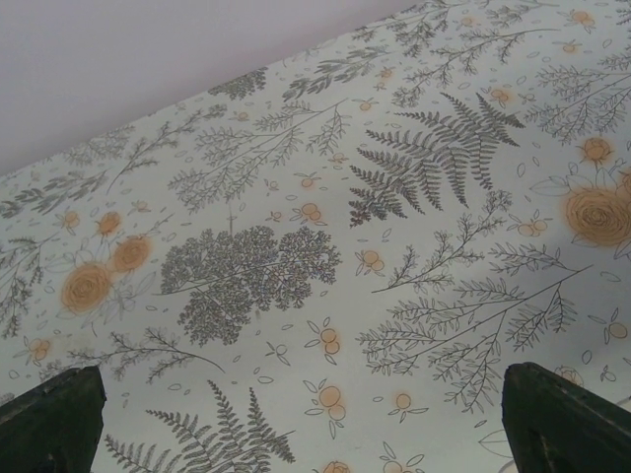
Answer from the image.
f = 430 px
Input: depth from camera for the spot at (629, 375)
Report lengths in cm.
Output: I'd say 24 cm.
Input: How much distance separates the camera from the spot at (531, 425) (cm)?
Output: 9 cm.
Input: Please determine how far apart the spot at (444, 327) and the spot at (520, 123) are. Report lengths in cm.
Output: Roughly 18 cm.
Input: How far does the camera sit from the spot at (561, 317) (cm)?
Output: 26 cm or so.
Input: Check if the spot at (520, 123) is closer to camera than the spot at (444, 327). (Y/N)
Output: N
